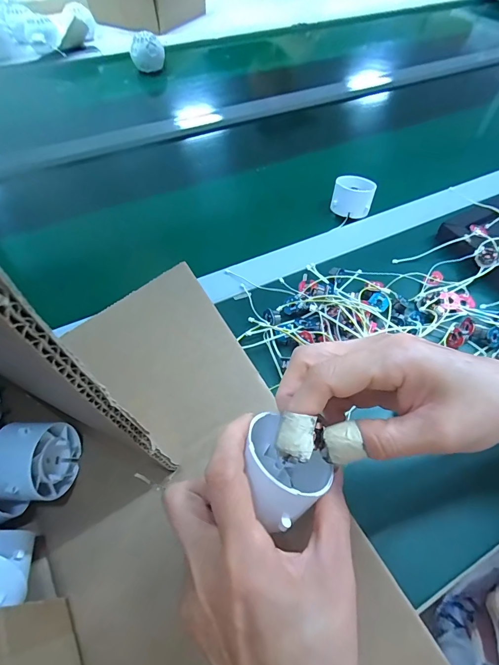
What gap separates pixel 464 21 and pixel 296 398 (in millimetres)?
1496

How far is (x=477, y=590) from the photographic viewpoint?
0.950 feet

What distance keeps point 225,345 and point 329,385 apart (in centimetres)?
13.2

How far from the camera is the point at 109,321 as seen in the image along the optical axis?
31.6 centimetres

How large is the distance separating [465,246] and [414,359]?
1.063ft

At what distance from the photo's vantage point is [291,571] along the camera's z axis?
0.515 feet

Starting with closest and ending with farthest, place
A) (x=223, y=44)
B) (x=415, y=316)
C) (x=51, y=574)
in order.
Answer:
(x=51, y=574)
(x=415, y=316)
(x=223, y=44)

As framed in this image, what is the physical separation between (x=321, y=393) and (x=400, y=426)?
1.60 inches

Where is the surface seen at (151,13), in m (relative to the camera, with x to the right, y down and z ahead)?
(-0.214, -0.697, 0.797)

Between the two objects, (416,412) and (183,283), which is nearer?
(416,412)

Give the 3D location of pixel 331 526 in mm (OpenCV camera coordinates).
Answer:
(39, 93, 174)

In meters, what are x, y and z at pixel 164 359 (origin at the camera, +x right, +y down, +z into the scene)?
(-0.068, 0.022, 0.294)

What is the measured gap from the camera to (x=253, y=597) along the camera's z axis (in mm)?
143

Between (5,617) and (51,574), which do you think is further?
(51,574)

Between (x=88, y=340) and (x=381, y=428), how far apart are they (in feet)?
0.808

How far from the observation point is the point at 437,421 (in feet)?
0.538

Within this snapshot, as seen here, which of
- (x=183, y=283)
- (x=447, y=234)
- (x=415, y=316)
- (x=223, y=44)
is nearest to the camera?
(x=183, y=283)

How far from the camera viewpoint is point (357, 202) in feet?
1.481

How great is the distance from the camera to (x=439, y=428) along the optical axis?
0.537 feet

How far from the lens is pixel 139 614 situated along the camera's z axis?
0.719 feet

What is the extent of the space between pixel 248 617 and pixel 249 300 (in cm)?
27.6

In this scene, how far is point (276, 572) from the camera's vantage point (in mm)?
152
